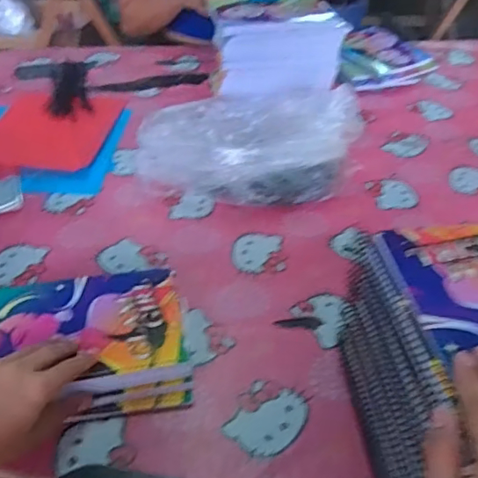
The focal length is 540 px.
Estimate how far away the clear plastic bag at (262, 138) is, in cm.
82.7
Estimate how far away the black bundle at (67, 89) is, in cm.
105.4
